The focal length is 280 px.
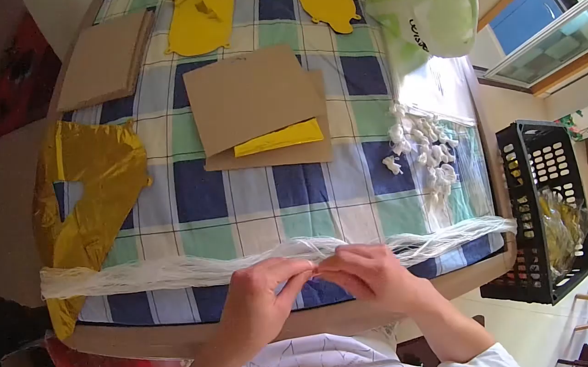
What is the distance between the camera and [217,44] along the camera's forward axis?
444 millimetres

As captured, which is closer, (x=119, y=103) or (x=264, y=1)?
(x=119, y=103)

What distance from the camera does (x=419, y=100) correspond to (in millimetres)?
472

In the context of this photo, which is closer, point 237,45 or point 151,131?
point 151,131

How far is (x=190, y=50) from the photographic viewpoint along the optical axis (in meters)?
0.432

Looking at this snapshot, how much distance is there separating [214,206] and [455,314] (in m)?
0.355

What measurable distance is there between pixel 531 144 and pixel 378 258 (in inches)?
30.75

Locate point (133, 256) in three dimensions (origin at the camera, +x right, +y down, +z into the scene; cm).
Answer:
(-23.5, 9.9, 34.7)

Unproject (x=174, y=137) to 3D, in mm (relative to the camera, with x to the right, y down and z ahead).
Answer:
(-184, -69, 397)

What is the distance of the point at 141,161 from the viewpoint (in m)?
0.368

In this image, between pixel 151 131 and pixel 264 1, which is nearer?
pixel 151 131

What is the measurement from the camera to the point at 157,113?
400 millimetres

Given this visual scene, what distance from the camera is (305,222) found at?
0.401 m

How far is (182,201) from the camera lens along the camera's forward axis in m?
0.381

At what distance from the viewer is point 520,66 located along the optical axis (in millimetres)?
1421

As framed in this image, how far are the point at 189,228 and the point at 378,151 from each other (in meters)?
0.313

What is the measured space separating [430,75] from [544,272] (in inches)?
20.50

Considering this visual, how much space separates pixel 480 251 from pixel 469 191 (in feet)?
0.392

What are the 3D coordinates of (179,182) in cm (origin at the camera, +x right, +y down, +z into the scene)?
(-16.8, -0.3, 38.6)

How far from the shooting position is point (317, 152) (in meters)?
0.424

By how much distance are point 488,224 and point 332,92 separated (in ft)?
1.251
